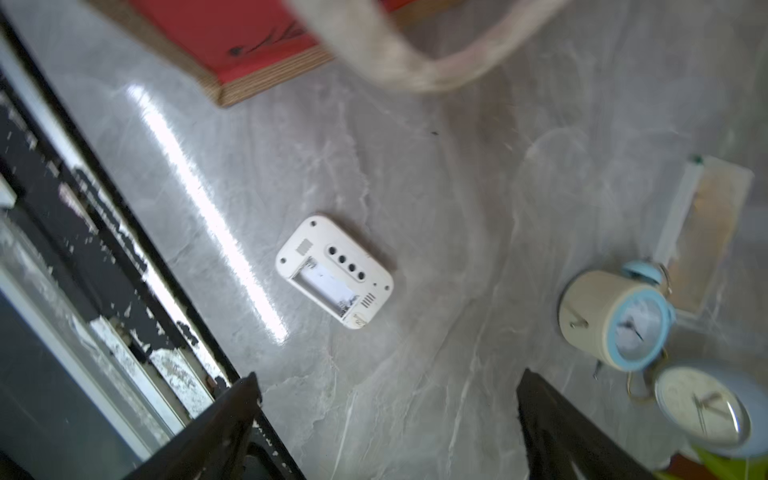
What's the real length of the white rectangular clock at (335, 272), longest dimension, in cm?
I'd guess 8.9 cm.
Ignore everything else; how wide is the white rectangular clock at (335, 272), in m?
About 0.055 m.
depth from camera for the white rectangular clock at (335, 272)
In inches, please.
Roughly 8.3 in from the viewpoint.
